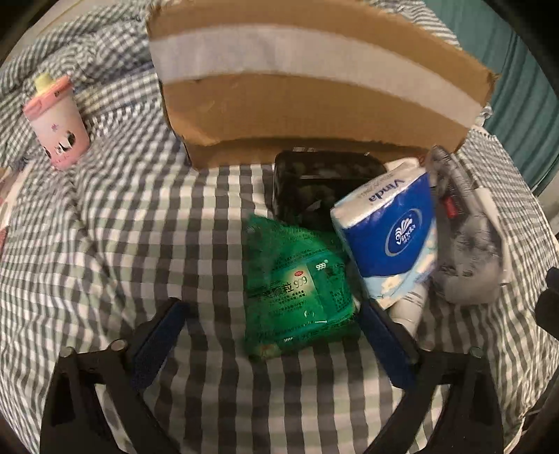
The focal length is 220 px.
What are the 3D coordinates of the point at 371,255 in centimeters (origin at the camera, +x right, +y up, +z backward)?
(4.0, -0.7, -8.1)

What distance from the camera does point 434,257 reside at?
9.5 cm

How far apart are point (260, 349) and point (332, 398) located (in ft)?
0.16

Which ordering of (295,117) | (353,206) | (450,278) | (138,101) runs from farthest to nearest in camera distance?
(138,101) > (295,117) > (450,278) > (353,206)

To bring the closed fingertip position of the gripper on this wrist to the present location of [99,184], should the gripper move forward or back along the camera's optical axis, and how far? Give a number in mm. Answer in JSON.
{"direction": "forward", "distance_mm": 29}

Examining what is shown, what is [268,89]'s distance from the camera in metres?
0.11

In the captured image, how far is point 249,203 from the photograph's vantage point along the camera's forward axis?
152mm

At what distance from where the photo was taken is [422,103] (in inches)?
4.25

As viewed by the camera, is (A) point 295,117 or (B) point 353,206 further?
(A) point 295,117

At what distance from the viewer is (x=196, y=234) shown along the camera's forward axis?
0.14 m

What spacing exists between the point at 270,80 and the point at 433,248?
0.430 feet

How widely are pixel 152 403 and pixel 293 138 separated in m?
0.20

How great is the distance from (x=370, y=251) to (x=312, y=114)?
0.10 metres

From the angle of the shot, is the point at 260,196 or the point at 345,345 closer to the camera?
the point at 345,345

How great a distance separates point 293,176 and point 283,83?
0.06m

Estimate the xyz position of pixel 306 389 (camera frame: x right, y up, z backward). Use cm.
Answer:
(1.7, -8.0, -9.3)

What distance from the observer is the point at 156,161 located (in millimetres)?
175

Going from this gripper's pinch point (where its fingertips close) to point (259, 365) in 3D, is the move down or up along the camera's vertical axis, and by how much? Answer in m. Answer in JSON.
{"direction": "down", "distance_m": 0.032}

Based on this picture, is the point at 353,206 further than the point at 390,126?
No

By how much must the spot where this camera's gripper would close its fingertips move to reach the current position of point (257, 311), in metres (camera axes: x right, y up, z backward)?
(-0.008, -0.002, 0.027)

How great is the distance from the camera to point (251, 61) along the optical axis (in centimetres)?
9.0

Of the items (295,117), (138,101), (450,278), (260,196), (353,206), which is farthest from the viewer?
(138,101)

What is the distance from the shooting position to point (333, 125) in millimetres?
136

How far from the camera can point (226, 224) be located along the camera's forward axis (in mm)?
142

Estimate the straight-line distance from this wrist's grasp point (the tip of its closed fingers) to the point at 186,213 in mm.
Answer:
82

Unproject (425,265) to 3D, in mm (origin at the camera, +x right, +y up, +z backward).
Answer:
(82, -14, -95)
